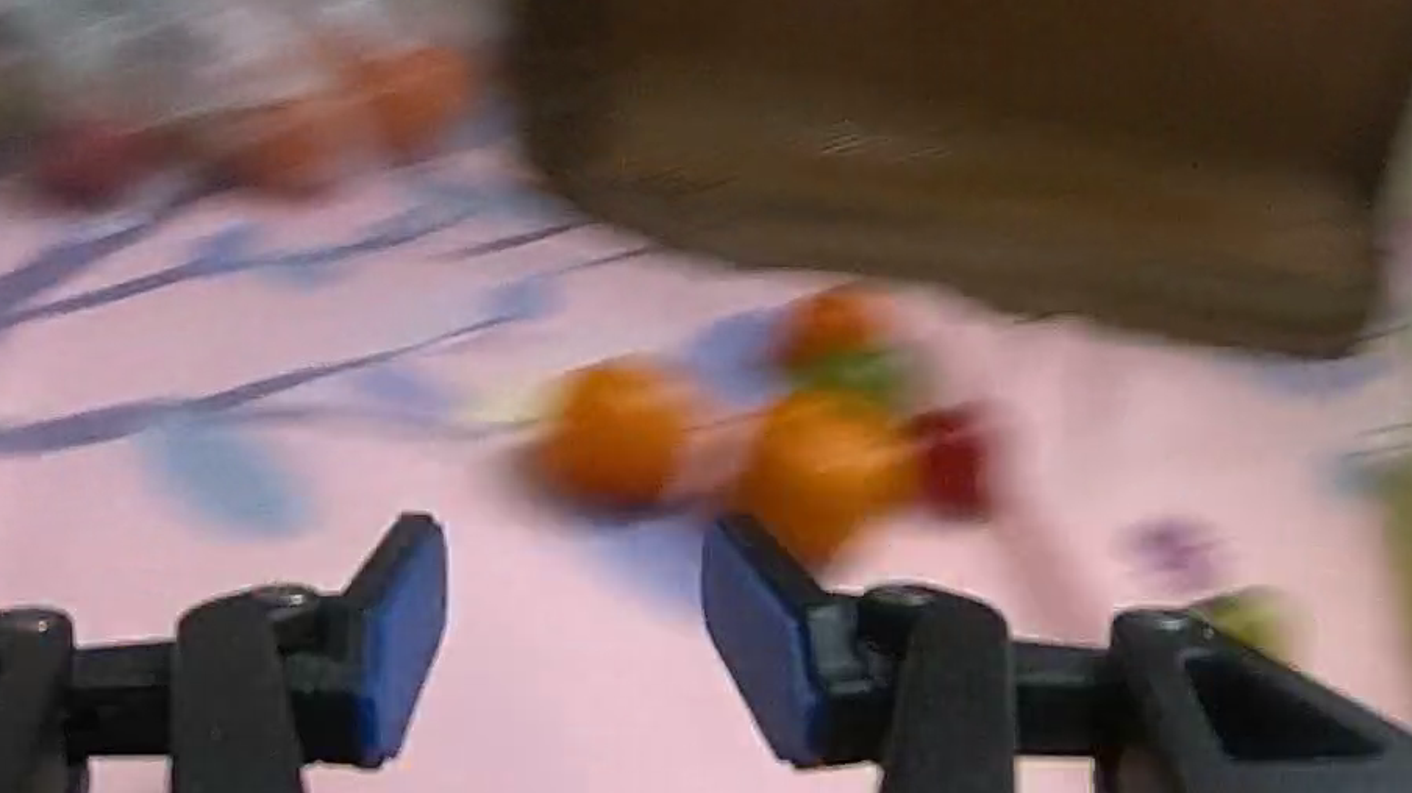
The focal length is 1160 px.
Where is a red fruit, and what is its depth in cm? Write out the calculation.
Location: (950, 440)
Opposite edges: (941, 407), (965, 517)
Apparent span = √((965 - 941)² + (517 - 407)²) = 113 px
True span ≈ 2.7 cm
Distance = focal length · true span / apparent span = 1160 · 2.7 / 113 = 27.7 cm
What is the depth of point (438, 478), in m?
0.239
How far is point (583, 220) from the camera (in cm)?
35.2
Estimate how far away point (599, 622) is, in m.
0.214
